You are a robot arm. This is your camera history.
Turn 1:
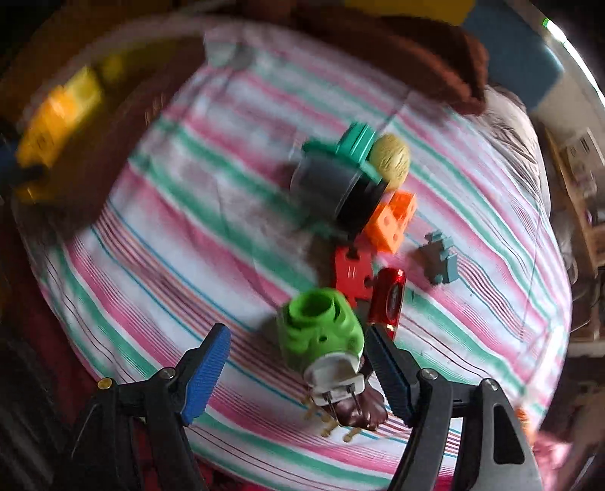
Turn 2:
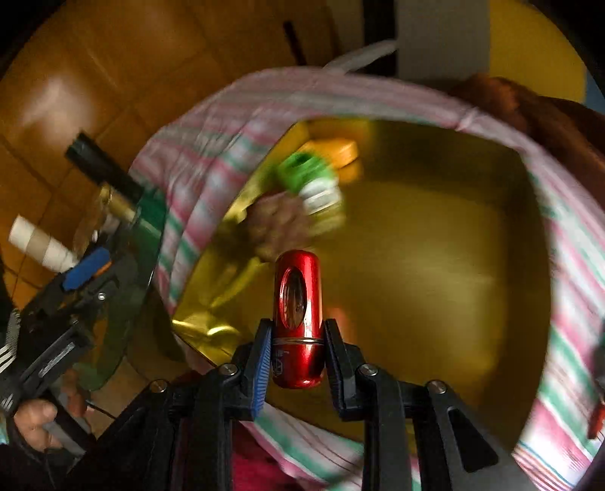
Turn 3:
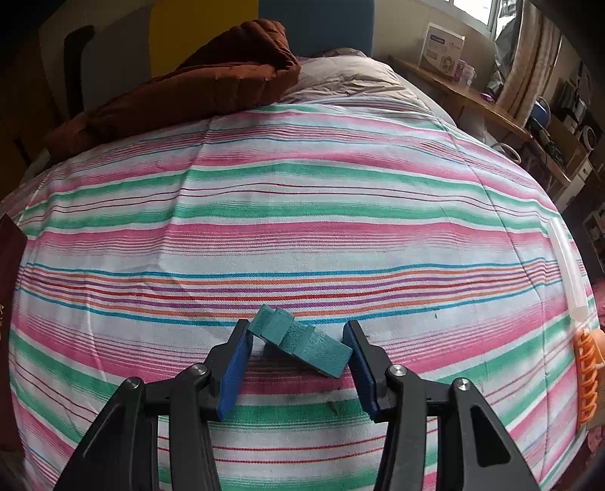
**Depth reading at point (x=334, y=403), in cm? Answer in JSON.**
{"answer_cm": 10.6}

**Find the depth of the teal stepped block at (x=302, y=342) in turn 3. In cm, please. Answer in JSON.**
{"answer_cm": 9.8}

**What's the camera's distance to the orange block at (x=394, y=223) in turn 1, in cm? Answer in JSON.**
{"answer_cm": 17.7}

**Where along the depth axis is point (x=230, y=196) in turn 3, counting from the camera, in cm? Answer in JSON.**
{"answer_cm": 17.2}

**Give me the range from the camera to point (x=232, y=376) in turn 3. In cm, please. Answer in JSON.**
{"answer_cm": 8.3}

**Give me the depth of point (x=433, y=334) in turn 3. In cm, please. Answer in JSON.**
{"answer_cm": 12.5}

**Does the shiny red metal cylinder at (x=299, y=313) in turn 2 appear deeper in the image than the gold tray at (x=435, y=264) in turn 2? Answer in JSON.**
{"answer": false}

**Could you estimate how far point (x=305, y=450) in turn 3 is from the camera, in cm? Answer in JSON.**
{"answer_cm": 9.1}

